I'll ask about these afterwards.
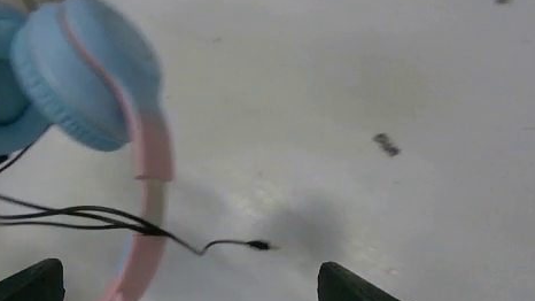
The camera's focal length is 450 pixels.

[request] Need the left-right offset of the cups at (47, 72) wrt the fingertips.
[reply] 7.4 cm left
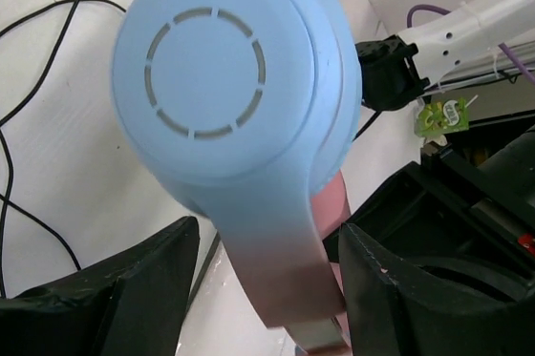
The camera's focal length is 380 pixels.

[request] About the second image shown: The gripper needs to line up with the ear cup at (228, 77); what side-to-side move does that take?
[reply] 0.8 cm left
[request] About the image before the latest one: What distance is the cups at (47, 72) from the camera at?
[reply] 22.2 cm
